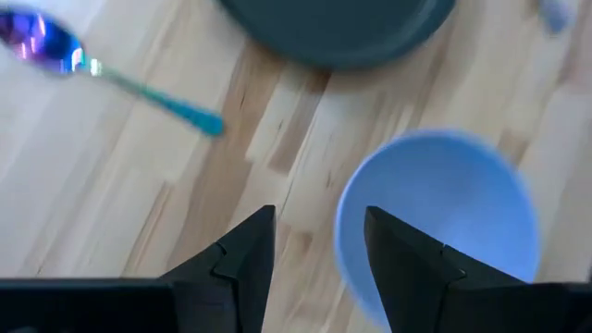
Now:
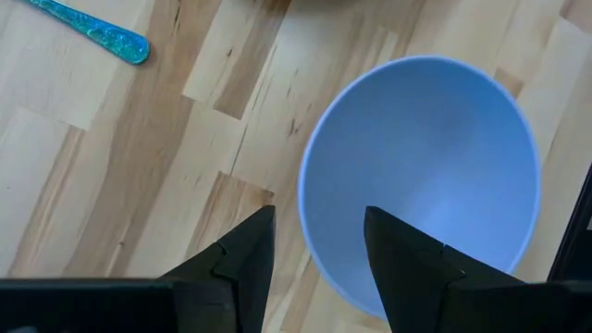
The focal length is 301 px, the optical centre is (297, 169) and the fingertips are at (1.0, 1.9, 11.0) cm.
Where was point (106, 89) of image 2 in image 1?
[190, 154]
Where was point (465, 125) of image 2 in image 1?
[472, 183]
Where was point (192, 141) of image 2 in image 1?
[251, 193]
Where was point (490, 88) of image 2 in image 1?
[490, 157]
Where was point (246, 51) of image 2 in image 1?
[292, 124]
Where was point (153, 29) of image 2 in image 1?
[226, 109]
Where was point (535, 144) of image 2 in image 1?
[533, 203]
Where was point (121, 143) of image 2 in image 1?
[198, 195]
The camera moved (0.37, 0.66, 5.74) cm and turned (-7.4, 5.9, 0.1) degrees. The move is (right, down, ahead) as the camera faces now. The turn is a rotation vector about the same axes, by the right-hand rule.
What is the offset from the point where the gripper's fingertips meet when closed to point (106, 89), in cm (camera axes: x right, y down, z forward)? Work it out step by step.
Same point in image 1: (190, 154)
Lens distortion: small
Corrected for the turn = (190, 154) rotated by (7.4, -5.9, -0.1) degrees = (152, 113)
Parallax in x = 152 - 106 = 46 px
Pixels from centre = 152 - 297 = -145 px
Depth = (focal length * move right - pixels from centre * move ahead) / parallax = (301 * 0.37 - (-145) * 5.74) / 46 = (111.37 - (-832.3)) / 46 = 943.67 / 46 = 20.5 cm
Right of the camera: about -13.2 cm
Down from the camera: about -5.5 cm
From the fingertips = (right, down, depth) - fingertips = (-13.2, -5.5, 20.5) - (1.0, 1.9, 11.0) = (-14.2, -7.4, 9.5) cm
Between the fingers? no
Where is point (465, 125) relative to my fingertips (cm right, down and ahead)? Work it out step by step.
Same point in image 1: (472, 183)
Lens distortion: small
Corrected for the turn = (472, 183) rotated by (7.4, -5.9, -0.1) degrees = (433, 144)
Parallax in x = 433 - 465 = -32 px
Pixels from centre = 433 - 297 = 136 px
Depth = (focal length * move right - pixels from centre * move ahead) / parallax = (301 * 0.37 - 136 * 5.74) / (-32) = (111.37 - 780.64) / (-32) = -669.27 / (-32) = 20.9 cm
Right of the camera = (x - centre x) * depth / focal length = (465 - 297) * 20.9 / 301 = 11.7 cm
Down from the camera = (y - centre y) * depth / focal length = (125 - 169) * 20.9 / 301 = -3.1 cm
From the fingertips = (right, down, depth) - fingertips = (11.7, -3.1, 20.9) - (1.0, 1.9, 11.0) = (10.7, -5.0, 9.9) cm
Between the fingers? no
